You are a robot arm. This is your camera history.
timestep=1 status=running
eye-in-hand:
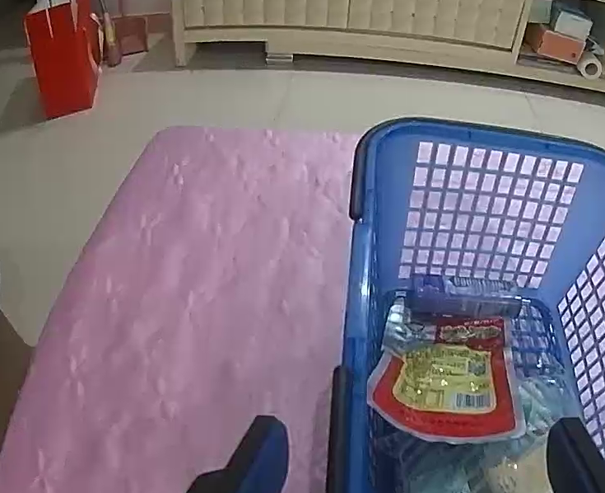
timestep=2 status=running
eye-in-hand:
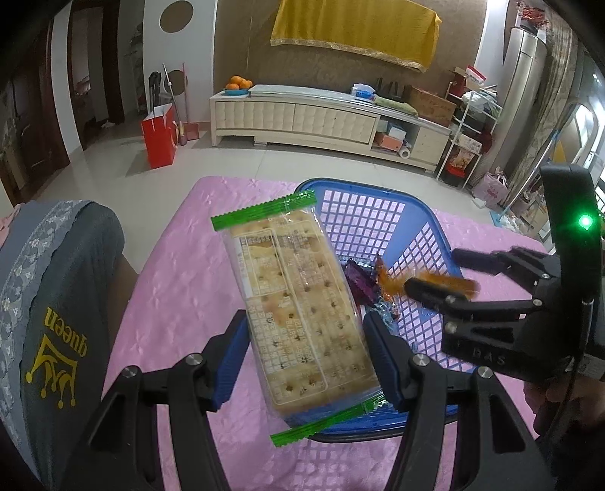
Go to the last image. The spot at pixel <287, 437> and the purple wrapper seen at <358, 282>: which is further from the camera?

The purple wrapper seen at <358, 282>

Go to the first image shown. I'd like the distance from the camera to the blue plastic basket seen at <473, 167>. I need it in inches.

11.6 inches

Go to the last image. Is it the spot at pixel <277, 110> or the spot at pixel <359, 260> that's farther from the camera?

The spot at pixel <277, 110>

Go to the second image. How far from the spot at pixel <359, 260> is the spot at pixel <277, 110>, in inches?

51.9 inches

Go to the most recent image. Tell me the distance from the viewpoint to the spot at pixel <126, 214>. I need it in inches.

36.9 inches

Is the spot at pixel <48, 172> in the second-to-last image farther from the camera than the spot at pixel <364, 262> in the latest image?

Yep

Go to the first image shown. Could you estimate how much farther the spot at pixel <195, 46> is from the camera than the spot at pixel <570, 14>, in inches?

12.6 inches

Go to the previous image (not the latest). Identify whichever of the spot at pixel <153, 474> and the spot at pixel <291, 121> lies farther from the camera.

The spot at pixel <291, 121>

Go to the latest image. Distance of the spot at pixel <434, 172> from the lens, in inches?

61.3 inches

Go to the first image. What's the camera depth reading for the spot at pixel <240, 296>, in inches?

14.0 inches

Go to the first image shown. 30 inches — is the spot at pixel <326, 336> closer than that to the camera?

Yep

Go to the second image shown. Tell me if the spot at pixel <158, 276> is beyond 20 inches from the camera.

Nope

